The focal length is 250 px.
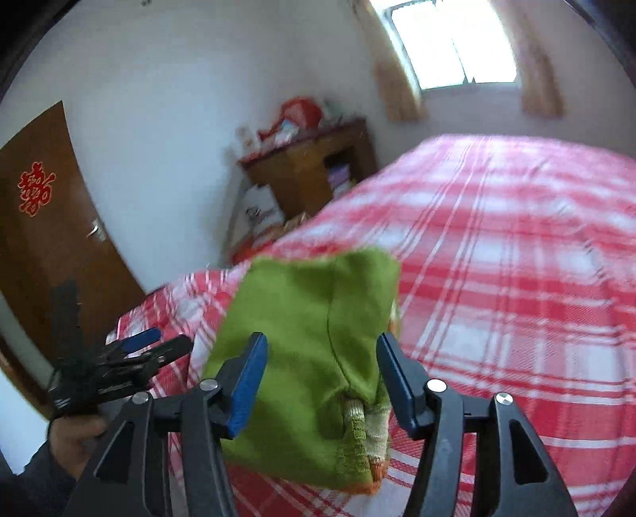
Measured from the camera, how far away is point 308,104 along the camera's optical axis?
182.2 cm

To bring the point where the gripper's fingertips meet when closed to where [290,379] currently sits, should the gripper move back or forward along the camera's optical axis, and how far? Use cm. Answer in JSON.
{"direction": "forward", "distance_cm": 4.8}

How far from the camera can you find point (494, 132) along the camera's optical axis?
1.317 meters

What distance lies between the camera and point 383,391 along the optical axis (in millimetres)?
145

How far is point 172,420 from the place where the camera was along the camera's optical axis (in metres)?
0.060

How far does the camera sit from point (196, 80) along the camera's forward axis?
4.235 feet

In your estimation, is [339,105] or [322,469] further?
[339,105]

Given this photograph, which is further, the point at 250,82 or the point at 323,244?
the point at 250,82

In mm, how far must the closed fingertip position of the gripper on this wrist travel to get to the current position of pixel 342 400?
52

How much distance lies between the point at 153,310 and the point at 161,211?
1.288 meters

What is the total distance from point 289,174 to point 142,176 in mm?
1049

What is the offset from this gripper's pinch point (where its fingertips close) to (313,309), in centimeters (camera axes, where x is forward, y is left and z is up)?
(11.2, 0.8, 0.1)

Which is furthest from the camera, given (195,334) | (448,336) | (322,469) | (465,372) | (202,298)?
(202,298)

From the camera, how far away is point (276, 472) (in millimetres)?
136

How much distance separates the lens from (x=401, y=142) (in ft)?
6.295

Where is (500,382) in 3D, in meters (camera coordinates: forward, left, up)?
(0.146, -0.148, -0.089)

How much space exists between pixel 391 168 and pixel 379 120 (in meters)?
1.588

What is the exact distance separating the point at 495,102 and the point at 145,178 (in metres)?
2.628

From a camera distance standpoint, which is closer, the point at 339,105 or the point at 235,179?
the point at 235,179

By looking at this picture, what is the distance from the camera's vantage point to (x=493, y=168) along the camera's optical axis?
52.6cm

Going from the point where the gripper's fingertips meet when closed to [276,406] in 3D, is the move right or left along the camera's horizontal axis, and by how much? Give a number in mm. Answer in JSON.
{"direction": "left", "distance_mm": 34}

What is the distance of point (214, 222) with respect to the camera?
5.602ft

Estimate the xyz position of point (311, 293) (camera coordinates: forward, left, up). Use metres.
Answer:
(0.266, 0.009, -0.021)

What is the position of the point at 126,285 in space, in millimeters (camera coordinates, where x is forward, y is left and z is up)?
(1188, 1225, -71)

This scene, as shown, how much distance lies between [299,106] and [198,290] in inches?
78.09

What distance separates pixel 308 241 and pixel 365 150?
6.363 feet

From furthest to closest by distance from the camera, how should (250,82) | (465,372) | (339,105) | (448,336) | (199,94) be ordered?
(339,105)
(250,82)
(199,94)
(448,336)
(465,372)
